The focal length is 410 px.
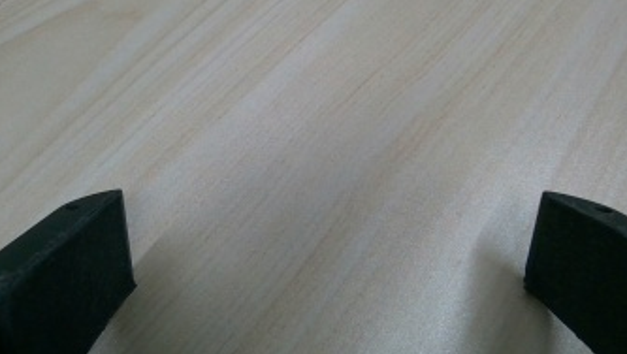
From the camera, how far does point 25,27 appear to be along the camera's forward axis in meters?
0.128

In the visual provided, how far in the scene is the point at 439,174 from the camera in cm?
11.1

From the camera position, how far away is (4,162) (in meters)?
0.106

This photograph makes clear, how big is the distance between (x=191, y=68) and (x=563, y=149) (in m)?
0.110

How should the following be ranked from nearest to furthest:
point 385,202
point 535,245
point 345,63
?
point 535,245, point 385,202, point 345,63

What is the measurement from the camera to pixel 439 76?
126 millimetres

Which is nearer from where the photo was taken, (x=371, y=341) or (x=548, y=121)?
(x=371, y=341)

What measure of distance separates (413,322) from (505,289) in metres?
0.024

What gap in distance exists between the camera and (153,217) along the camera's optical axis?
101mm

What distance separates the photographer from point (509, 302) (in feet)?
0.316

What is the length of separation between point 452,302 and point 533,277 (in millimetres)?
19

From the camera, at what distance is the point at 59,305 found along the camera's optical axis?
0.200 feet

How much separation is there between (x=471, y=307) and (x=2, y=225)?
0.116 metres

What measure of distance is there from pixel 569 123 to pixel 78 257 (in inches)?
5.05

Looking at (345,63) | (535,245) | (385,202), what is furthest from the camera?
(345,63)

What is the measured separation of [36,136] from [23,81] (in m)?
0.022

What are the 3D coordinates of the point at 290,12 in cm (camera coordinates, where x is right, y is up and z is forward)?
(-0.8, 5.5, 13.7)

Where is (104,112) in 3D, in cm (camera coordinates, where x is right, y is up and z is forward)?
(-6.1, 1.9, 11.5)

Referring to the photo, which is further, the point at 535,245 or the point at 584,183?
the point at 584,183

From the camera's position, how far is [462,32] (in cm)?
13.5

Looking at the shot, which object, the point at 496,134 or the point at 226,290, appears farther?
the point at 496,134

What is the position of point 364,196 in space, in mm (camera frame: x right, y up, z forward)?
(13, -5, 107)

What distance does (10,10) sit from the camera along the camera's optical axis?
131mm
